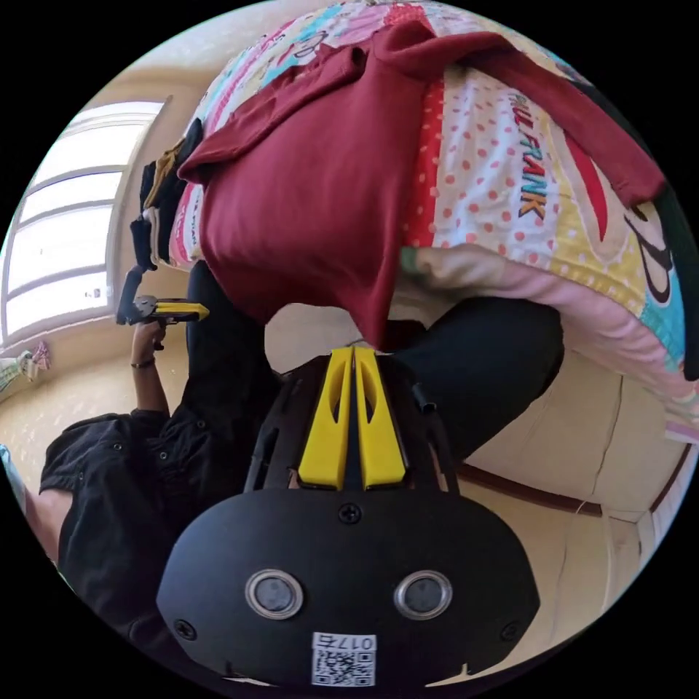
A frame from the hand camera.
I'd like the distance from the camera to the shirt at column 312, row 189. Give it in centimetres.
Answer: I'd say 19.7 cm.
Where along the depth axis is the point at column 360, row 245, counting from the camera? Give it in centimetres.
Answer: Close to 21.0 cm.
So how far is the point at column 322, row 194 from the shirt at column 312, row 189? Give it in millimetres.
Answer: Straight line: 19 mm.
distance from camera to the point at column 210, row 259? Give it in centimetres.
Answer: About 38.5 cm from the camera.
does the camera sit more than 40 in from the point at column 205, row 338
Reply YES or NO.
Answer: NO
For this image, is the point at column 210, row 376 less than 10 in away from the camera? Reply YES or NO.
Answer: NO
